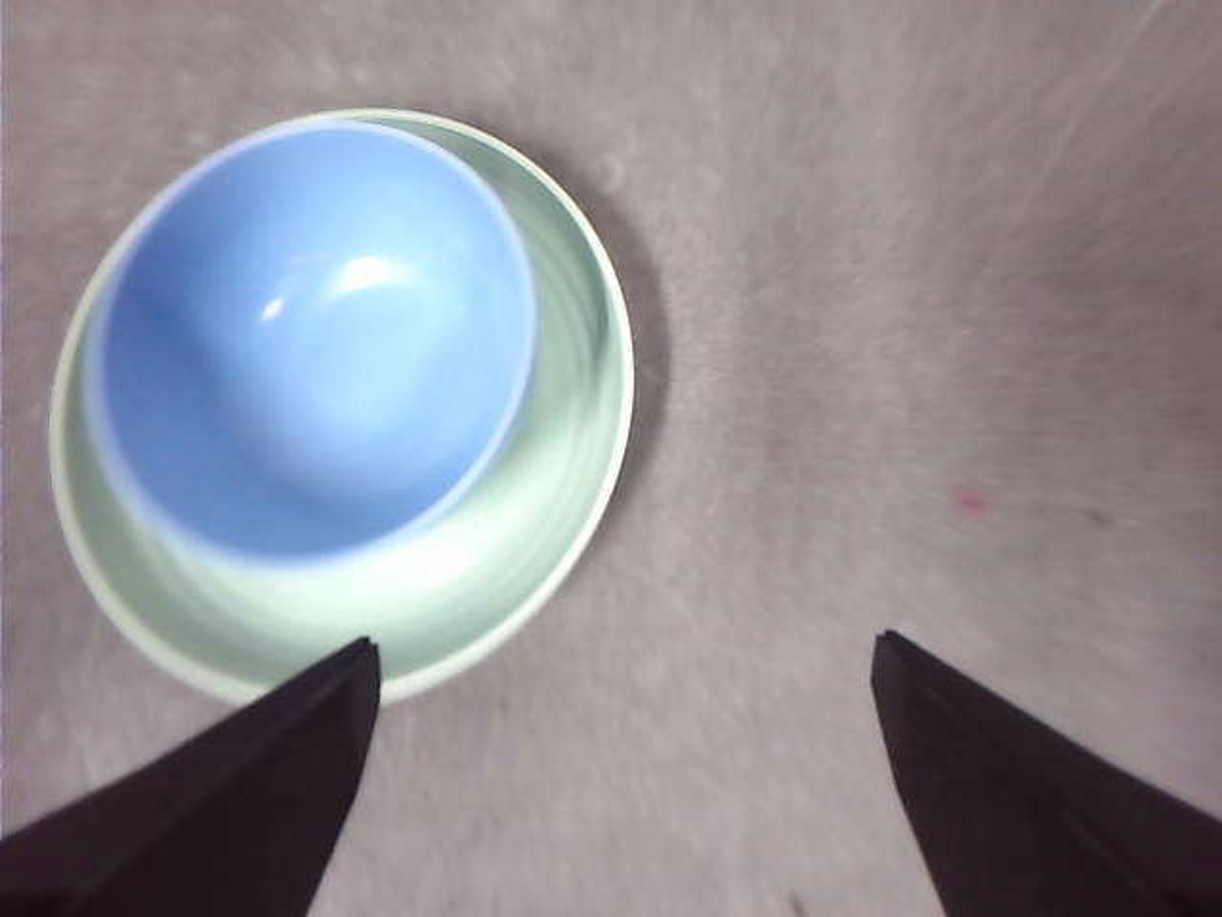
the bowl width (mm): 135
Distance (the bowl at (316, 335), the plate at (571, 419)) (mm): 101
